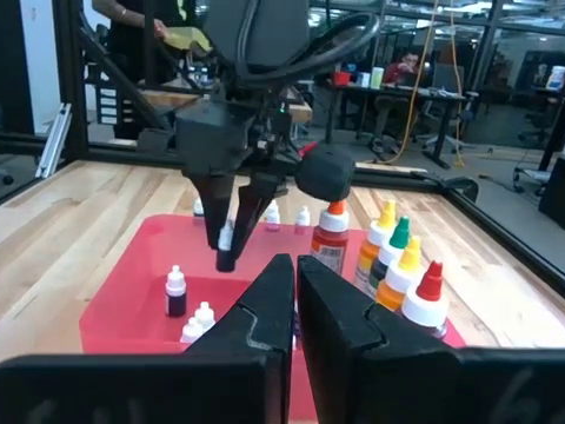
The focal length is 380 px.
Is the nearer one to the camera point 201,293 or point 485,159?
point 201,293

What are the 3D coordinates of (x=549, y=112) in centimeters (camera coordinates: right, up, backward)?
(265.3, 99.2, -392.9)

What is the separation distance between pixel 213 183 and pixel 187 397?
299mm

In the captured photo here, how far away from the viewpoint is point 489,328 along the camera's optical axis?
15.49 inches

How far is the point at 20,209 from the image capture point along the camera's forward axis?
0.512 metres

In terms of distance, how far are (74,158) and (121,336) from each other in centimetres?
54.9

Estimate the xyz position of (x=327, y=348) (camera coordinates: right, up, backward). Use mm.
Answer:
(9, -26, -74)

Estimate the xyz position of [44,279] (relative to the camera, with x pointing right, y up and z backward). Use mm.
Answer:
(-239, -68, -374)

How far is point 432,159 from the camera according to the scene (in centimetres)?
393.9

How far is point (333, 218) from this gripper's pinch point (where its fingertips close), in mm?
232

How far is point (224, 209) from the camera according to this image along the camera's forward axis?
1.129ft

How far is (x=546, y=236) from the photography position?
2.812 meters

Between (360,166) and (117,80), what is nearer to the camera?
(117,80)

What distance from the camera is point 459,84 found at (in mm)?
3760

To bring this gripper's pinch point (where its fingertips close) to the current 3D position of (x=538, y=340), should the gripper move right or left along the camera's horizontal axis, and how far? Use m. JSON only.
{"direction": "right", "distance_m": 0.243}

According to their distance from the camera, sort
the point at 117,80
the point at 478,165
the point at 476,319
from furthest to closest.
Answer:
1. the point at 478,165
2. the point at 117,80
3. the point at 476,319

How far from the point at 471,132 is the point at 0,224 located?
4.419m

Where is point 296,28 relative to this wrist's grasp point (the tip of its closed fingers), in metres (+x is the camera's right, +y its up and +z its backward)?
(0.002, 0.126, -0.118)

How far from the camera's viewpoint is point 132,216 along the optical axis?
535 millimetres

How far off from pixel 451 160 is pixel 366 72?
4.390 feet

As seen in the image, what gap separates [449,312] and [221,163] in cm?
29.5

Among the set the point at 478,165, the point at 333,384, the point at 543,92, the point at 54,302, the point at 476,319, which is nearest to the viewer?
the point at 333,384

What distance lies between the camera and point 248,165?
318 mm

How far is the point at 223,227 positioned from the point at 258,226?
5.7 centimetres

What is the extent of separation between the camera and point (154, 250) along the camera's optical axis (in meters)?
0.392

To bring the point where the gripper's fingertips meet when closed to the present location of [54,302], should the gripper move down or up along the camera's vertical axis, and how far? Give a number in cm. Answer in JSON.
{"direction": "down", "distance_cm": 6.5}
